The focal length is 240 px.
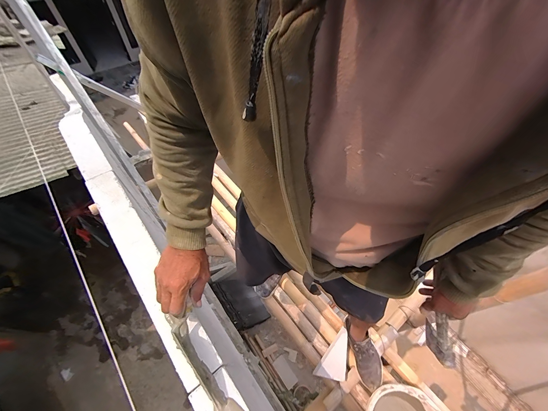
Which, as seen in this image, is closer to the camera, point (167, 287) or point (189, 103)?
point (189, 103)

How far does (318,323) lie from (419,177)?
3.775 ft

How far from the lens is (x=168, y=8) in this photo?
6.19 inches

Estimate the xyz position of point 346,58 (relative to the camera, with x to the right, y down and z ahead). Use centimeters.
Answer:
(4.5, -9.1, 14.9)

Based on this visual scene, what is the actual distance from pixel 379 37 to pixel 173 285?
1.438 feet

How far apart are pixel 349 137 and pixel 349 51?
62mm

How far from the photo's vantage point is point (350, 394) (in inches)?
41.03

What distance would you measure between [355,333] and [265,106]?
1115 millimetres

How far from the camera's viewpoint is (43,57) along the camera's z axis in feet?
3.589

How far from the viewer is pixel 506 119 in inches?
5.84

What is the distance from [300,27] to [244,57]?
0.197 ft

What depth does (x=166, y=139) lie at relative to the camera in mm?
362

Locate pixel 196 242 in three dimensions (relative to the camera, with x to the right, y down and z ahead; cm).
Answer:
(-14.5, 7.0, 45.3)

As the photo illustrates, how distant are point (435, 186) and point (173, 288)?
415mm

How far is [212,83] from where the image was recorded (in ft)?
0.641

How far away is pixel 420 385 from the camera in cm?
105.5

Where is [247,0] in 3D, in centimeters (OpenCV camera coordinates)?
(-1.6, -12.7, 14.9)

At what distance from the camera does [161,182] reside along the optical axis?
407 millimetres

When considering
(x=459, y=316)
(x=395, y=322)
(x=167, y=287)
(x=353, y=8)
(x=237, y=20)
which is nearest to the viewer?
(x=353, y=8)

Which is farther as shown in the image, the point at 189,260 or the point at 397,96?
the point at 189,260

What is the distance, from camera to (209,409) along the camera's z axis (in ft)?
1.377

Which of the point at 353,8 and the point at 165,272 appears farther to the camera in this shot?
the point at 165,272

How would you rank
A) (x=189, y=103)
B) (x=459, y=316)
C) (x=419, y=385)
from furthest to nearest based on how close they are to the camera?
(x=419, y=385) → (x=459, y=316) → (x=189, y=103)
